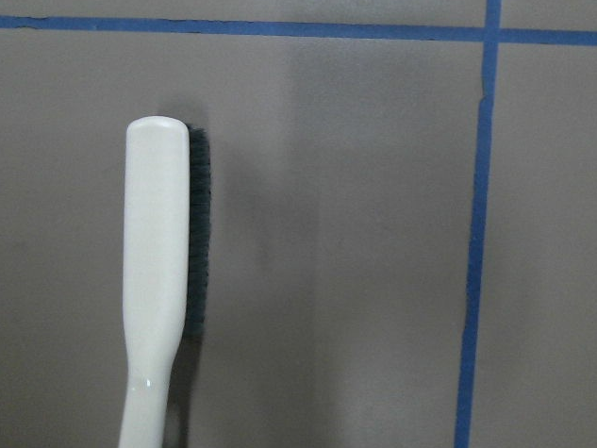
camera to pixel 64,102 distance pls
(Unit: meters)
0.331 meters
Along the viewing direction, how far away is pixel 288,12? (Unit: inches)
12.5 inches
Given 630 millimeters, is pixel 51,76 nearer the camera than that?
yes
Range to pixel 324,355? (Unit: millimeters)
311 millimeters
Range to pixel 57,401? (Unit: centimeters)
32.9 centimeters
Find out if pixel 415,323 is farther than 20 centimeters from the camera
yes
